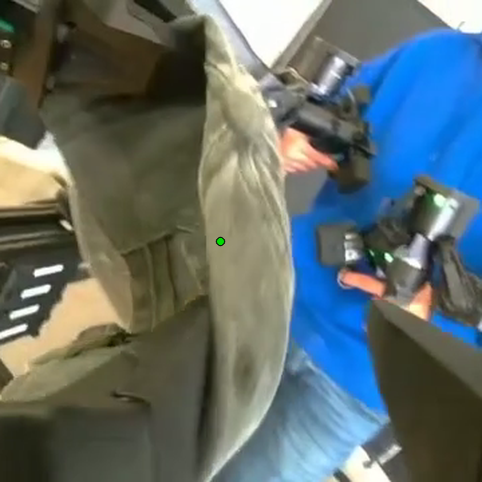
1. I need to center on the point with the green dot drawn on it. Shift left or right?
left
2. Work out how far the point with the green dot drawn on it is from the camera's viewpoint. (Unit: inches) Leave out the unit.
4.0
